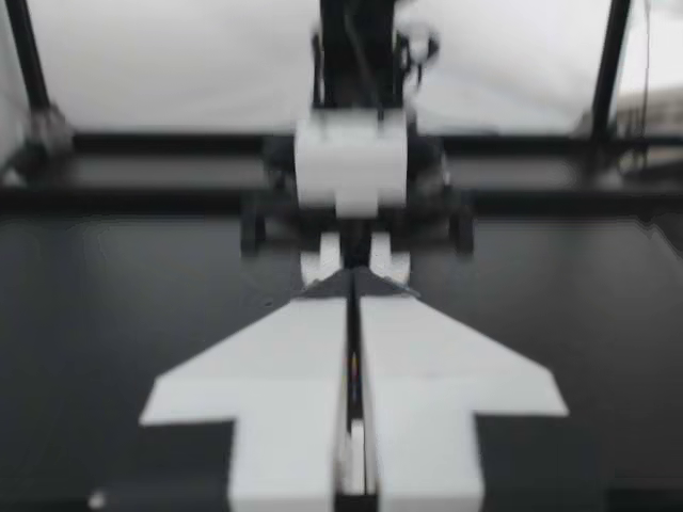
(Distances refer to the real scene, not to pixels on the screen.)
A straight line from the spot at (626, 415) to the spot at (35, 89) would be 32 in long.
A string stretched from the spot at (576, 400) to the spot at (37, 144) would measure 29 in.
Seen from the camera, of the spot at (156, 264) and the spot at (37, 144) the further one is the spot at (37, 144).
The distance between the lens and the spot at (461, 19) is 34 in.
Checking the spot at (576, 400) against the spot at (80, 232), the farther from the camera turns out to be the spot at (80, 232).
